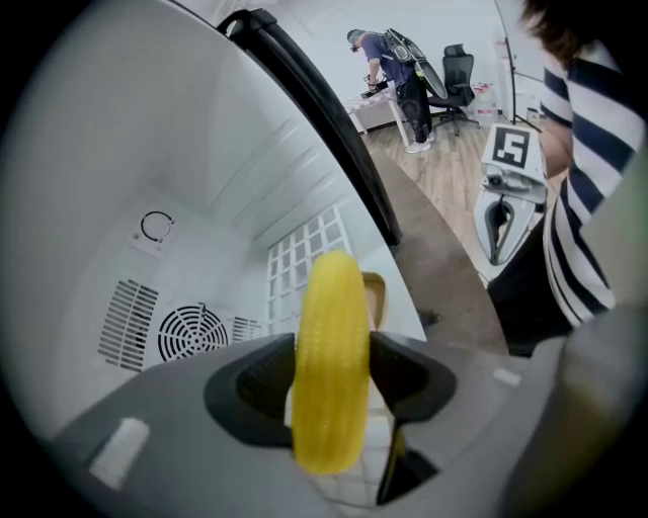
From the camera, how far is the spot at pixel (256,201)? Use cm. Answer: 20.0
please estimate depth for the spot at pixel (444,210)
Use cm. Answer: 108.8
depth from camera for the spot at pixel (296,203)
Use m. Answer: 0.215
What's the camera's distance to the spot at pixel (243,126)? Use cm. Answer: 12.2
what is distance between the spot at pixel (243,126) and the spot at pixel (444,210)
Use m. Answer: 1.473
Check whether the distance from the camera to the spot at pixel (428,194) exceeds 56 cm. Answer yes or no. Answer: yes
